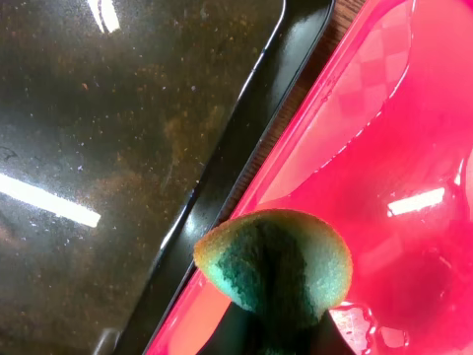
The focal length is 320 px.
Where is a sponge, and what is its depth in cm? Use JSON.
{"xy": [274, 261], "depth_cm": 7.4}
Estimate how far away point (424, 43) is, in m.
0.15
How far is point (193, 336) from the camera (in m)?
0.20
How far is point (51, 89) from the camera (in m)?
0.14
